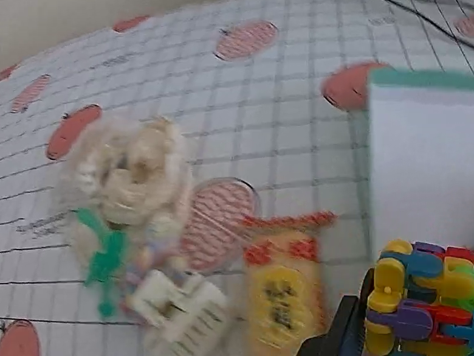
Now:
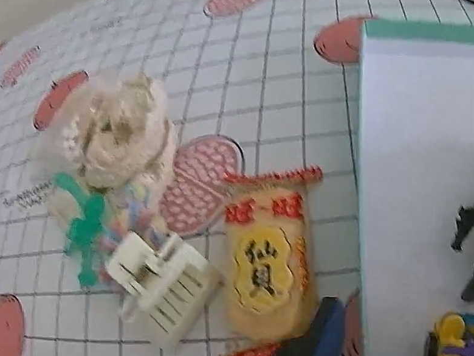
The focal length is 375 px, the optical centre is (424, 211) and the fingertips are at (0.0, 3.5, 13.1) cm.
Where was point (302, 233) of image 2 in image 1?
[317, 275]
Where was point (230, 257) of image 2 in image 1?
[249, 295]
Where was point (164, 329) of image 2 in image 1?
out of view
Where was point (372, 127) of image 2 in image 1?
[382, 173]
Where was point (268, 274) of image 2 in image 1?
[286, 312]
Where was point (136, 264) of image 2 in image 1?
[161, 299]
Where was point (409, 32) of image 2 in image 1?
[414, 81]
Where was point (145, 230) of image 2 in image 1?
[166, 268]
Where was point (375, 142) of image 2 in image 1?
[385, 187]
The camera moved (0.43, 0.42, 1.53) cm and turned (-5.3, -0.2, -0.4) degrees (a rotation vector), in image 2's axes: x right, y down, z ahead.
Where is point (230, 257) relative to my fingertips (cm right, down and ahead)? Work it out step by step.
Same point in image 1: (249, 295)
Lens distortion: too large to triangulate
Depth ≈ 15.5 cm
Right of the camera ≈ -9.0 cm
Down from the camera ≈ 2.1 cm
From the fingertips = (right, down, depth) − fingertips = (-9.0, 2.1, 15.5) − (0.0, 3.5, 13.1) = (-9.0, -1.4, 2.4) cm
Between the fingers? no
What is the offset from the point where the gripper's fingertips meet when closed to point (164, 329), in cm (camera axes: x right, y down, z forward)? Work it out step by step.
Same point in image 1: out of view, so can't triangulate
Depth ≈ 15.0 cm
Right of the camera ≈ -13.2 cm
Down from the camera ≈ 6.0 cm
From the fingertips = (right, down, depth) − fingertips = (-13.2, 6.0, 15.0) − (0.0, 3.5, 13.1) = (-13.2, 2.5, 1.9) cm
Between the fingers? no
